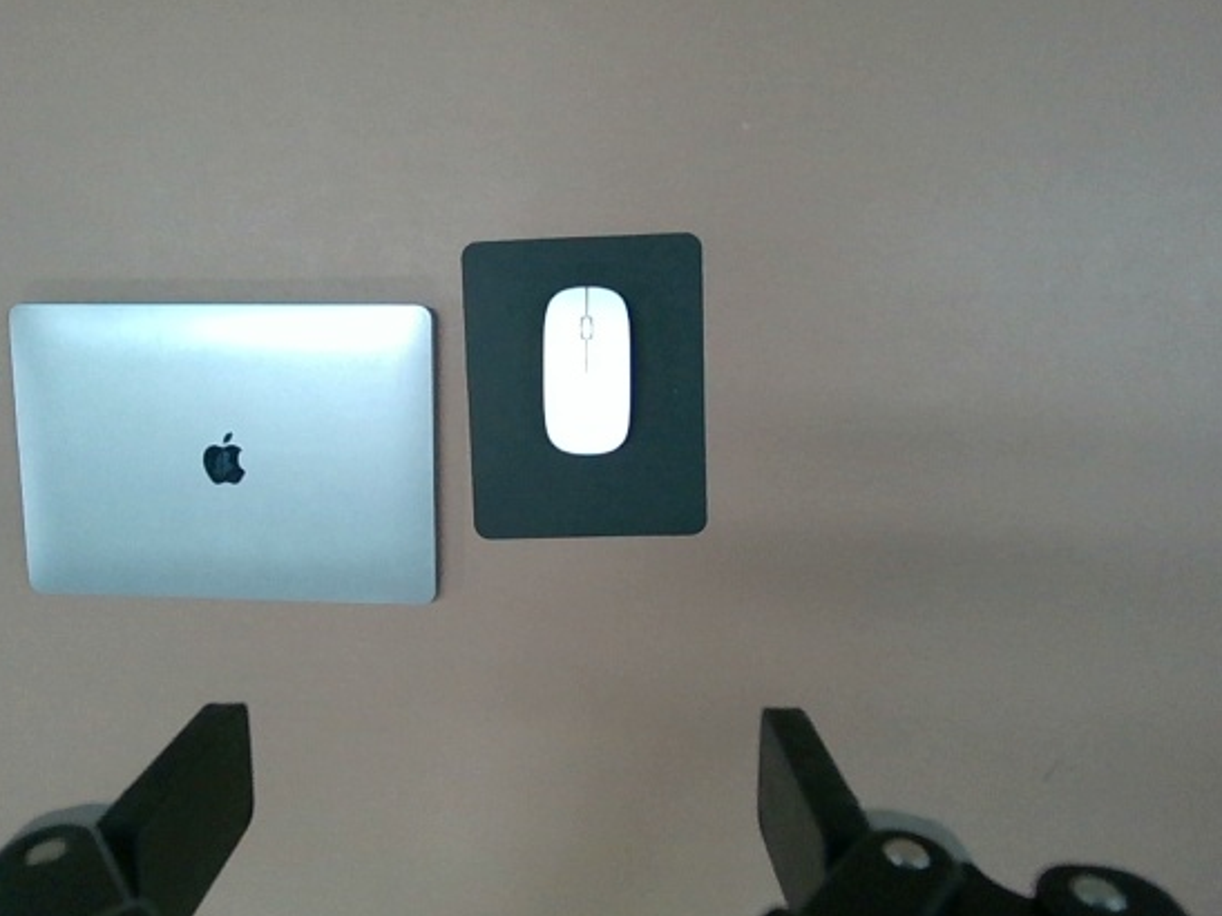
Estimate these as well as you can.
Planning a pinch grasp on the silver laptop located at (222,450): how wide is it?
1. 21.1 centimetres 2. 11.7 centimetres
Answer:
1
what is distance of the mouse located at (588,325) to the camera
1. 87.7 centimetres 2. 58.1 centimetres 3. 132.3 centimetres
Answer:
2
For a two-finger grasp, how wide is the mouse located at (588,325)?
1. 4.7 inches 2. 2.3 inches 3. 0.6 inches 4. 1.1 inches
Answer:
2
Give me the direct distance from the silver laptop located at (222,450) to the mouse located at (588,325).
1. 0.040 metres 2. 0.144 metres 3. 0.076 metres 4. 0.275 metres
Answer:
4
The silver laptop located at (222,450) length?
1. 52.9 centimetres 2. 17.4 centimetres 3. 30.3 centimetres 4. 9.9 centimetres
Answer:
3
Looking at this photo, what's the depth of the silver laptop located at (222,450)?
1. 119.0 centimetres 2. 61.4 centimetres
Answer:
2
